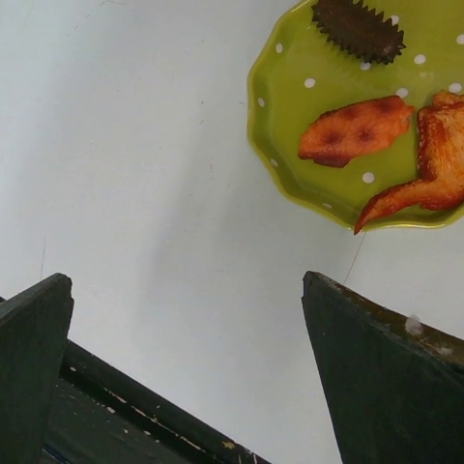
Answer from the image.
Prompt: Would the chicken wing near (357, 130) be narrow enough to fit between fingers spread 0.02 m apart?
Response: No.

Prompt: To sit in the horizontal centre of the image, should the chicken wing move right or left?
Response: Left.

